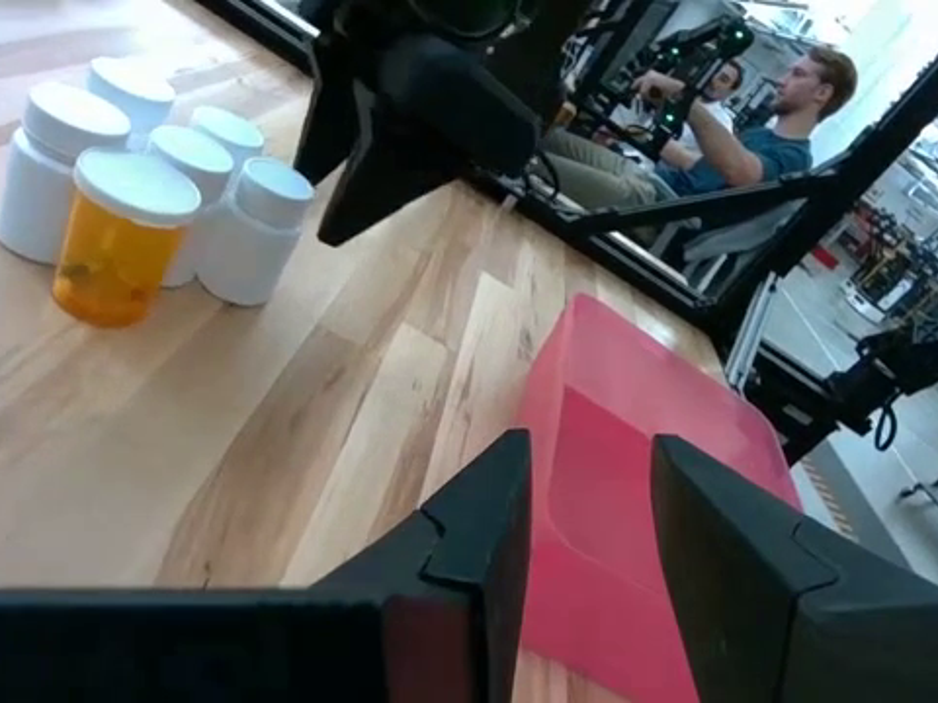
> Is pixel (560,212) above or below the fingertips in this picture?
above
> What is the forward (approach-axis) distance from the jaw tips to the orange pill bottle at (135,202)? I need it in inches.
roughly 6.3 in
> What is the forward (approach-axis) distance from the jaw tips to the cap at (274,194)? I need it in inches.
roughly 8.9 in
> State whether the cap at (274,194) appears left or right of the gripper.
left
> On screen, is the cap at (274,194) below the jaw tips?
no
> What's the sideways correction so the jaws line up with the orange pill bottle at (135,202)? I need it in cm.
left by 17.3 cm
